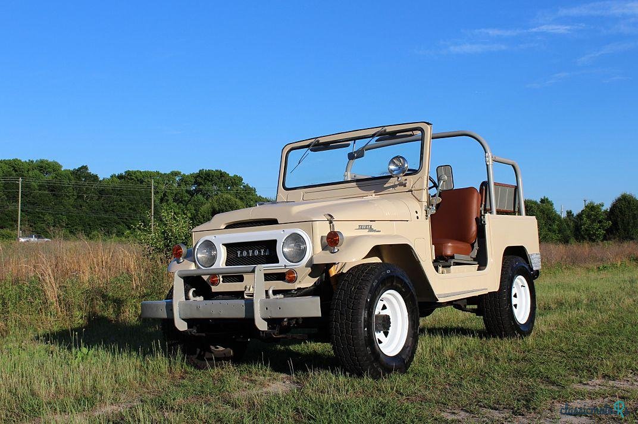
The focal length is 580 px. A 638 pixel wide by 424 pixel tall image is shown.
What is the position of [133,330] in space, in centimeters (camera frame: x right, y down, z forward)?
(-235, 150, 739)

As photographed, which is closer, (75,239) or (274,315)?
(274,315)

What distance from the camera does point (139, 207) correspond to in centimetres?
4522

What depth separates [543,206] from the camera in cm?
3147

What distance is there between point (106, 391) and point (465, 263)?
12.9ft

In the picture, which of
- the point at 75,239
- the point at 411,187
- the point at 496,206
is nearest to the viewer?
the point at 411,187

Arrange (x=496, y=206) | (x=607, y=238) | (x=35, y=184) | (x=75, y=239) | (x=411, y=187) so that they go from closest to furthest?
(x=411, y=187) < (x=496, y=206) < (x=75, y=239) < (x=607, y=238) < (x=35, y=184)

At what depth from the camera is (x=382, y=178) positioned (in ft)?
19.6

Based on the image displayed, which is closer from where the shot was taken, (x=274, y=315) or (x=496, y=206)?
(x=274, y=315)

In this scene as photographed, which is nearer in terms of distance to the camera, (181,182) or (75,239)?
(75,239)

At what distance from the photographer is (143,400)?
414cm

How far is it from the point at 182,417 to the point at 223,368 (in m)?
1.66

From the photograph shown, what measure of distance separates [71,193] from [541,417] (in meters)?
47.8

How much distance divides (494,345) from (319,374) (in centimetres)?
227

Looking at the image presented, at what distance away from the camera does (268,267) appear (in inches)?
177

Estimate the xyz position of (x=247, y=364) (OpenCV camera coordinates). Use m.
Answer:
(-0.65, 1.40, 5.35)

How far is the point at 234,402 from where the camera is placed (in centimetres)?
390

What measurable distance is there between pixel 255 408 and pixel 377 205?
6.94ft

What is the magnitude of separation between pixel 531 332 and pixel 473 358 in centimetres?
195

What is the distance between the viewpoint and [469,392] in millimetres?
4012

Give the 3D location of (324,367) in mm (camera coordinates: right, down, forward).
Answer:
(42, 1306, 4891)

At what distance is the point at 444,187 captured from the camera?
18.9 ft

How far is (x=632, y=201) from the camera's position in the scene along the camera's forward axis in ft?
97.4
